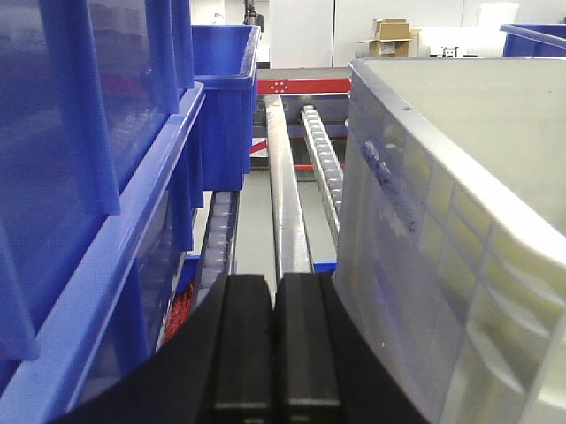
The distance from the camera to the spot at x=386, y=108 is 0.25 meters.
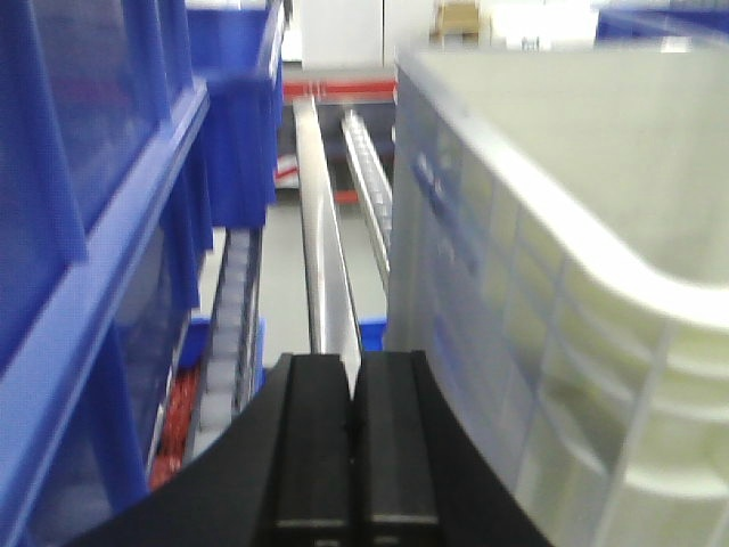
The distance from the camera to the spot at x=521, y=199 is 0.17 meters.
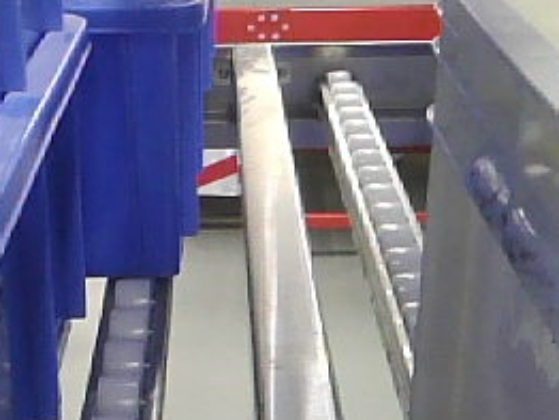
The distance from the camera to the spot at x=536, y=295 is 0.25 meters.
